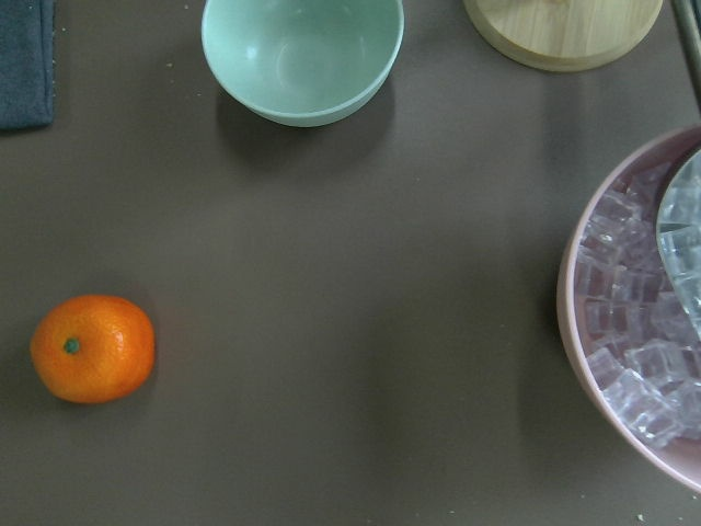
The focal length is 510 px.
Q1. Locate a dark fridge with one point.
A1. Not in frame.

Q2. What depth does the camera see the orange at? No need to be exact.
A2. 316 millimetres.

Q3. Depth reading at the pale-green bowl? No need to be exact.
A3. 388 millimetres.

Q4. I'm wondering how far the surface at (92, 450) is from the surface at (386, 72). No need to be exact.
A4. 330 millimetres.

